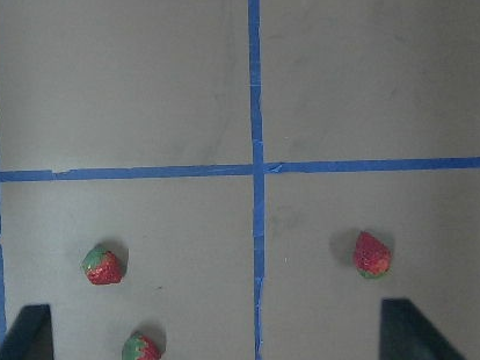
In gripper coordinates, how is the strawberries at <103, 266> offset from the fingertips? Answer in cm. 7.5 to the left, 10.3 down, 30.2 forward
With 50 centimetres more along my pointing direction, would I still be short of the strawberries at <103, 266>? No
